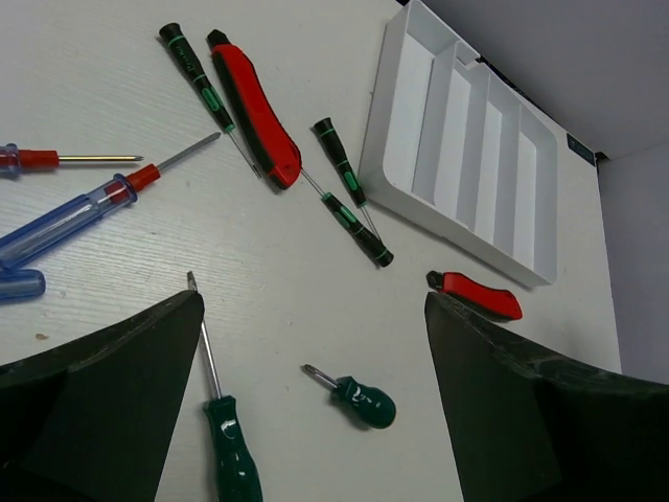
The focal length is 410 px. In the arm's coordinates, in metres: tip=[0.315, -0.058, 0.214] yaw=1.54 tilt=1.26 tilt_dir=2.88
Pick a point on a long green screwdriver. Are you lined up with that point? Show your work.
Long green screwdriver: pixel (231, 450)
Where the gripper would land, going straight down: (165, 341)
Gap right in the image ≈ 0.049 m
Gap up in the image ≈ -0.075 m
Image right, in the arm's axes = (cos(yaw), sin(yaw)) = (cos(1.54), sin(1.54)) = (0.031, 1.000)
Image up, in the arm's axes = (-sin(yaw), cos(yaw)) = (-1.000, 0.031)
Move = gap right · image right + gap up · image up = 0.049 · (0.031, 1.000) + (-0.075) · (-1.000, 0.031) = (0.077, 0.047) m
Goal = tip + move = (0.315, -0.058) + (0.077, 0.047) = (0.392, -0.011) m
Length of the move = √(0.077² + 0.047²) = 0.090 m
Lined up (within 0.02 m)? 0.090 ≥ 0.02, so no
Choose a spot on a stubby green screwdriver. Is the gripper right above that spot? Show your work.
Stubby green screwdriver: pixel (362, 401)
Where the gripper would land, going straight down: (165, 341)
Gap right in the image ≈ 0.167 m
Gap up in the image ≈ -0.043 m
Image right, in the arm's axes = (cos(yaw), sin(yaw)) = (cos(1.54), sin(1.54)) = (0.031, 1.000)
Image up, in the arm's axes = (-sin(yaw), cos(yaw)) = (-1.000, 0.031)
Move = gap right · image right + gap up · image up = 0.167 · (0.031, 1.000) + (-0.043) · (-1.000, 0.031) = (0.048, 0.166) m
Goal = tip + move = (0.315, -0.058) + (0.048, 0.166) = (0.363, 0.108) m
Length of the move = √(0.048² + 0.166²) = 0.173 m
Lined up (within 0.02 m)? 0.173 ≥ 0.02, so no
